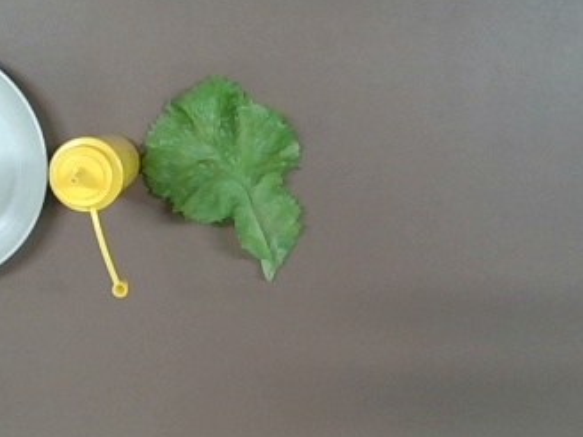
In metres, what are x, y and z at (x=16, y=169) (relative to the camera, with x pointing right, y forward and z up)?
(-0.228, 0.551, 0.041)

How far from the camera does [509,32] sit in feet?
1.94

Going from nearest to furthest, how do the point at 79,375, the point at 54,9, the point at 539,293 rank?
the point at 54,9, the point at 79,375, the point at 539,293

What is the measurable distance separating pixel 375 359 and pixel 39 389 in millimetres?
302

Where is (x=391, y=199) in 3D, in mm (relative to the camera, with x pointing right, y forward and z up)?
(84, 601, 15)

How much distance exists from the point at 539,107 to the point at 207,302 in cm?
32.6

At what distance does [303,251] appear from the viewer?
600 mm

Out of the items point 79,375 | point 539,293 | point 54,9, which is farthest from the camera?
point 539,293

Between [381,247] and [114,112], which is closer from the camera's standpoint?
[114,112]

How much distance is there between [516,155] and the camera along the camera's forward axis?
608mm

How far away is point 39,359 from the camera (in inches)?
23.06

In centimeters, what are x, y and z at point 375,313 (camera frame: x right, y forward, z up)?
(7.3, 61.6, -8.4)

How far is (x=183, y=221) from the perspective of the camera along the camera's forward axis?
583mm

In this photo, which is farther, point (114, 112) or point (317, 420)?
point (317, 420)

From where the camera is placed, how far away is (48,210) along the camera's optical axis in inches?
22.35

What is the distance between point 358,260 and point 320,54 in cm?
17.7

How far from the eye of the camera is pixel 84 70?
554 millimetres

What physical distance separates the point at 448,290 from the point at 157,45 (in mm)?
326

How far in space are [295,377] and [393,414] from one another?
9.8 centimetres

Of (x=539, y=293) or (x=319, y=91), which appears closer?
(x=319, y=91)

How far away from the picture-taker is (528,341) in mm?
636

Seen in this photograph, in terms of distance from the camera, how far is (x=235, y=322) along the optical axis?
1.975 feet

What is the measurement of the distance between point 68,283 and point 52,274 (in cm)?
1.6
